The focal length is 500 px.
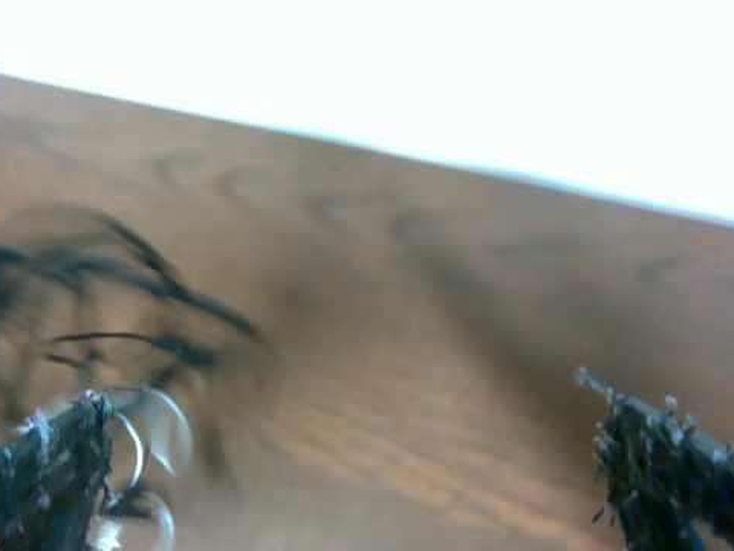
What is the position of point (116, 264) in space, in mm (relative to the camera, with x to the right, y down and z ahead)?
(-261, -12, 504)

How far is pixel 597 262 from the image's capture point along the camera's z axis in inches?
19.49

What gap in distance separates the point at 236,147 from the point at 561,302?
0.401 meters

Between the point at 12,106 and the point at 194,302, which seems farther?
the point at 12,106

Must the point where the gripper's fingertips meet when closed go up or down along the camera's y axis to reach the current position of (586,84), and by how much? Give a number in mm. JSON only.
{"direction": "up", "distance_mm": 201}

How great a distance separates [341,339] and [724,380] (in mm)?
327

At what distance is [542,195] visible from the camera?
0.541m

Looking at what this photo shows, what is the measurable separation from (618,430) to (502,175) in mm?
500

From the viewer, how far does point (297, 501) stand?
15.16 inches

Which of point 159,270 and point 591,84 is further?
point 159,270

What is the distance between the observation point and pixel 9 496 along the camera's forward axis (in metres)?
0.068

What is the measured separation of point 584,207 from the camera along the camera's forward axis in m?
0.530

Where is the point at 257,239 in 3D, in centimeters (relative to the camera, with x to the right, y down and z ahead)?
(-11.5, -3.8, 51.7)

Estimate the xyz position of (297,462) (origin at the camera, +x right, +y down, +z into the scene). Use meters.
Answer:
(-0.057, 0.152, 0.400)

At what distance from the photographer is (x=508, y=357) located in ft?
1.463

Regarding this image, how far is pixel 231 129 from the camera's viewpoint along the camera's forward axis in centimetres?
60.6

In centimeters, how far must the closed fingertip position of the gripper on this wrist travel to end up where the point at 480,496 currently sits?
33.5

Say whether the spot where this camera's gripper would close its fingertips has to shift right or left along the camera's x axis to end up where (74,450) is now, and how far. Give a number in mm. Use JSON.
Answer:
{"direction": "left", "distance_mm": 46}

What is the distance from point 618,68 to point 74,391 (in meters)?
0.550

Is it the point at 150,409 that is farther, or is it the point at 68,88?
the point at 68,88

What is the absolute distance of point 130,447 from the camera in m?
0.408

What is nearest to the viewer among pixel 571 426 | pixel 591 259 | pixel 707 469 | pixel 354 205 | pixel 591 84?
pixel 707 469

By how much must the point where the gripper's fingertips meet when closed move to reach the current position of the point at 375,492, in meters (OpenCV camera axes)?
(0.011, 0.135, 0.294)

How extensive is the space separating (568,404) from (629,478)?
372mm

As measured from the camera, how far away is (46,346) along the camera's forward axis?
1.499ft

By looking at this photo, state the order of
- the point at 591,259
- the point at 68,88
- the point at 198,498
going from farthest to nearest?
the point at 68,88 → the point at 591,259 → the point at 198,498

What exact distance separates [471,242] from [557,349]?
133 millimetres
